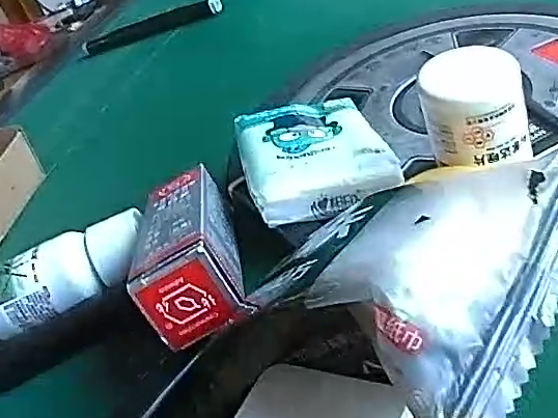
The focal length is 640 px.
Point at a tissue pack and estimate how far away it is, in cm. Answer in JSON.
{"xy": [310, 150], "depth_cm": 23.7}
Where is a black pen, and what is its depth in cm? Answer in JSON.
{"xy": [148, 25], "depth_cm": 53.2}
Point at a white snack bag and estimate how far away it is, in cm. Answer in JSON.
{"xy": [466, 275], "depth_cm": 13.1}
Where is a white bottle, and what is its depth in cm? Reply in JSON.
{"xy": [50, 280], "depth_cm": 24.9}
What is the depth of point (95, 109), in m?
0.447
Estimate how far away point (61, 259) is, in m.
0.250
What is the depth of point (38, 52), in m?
2.485
